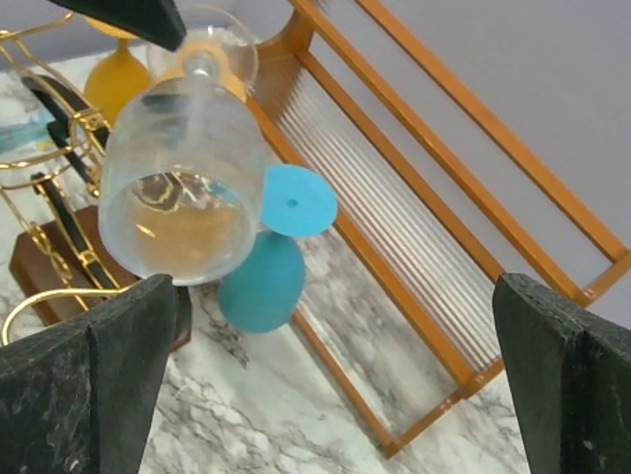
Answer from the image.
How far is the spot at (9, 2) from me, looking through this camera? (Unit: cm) 77.0 centimetres
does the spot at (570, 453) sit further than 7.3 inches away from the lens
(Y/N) N
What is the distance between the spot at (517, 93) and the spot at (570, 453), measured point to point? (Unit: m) 0.617 metres
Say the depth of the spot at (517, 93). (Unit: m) 0.641 metres
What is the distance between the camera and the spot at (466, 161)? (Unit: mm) 565 millimetres
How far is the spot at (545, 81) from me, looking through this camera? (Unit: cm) 60.6 centimetres
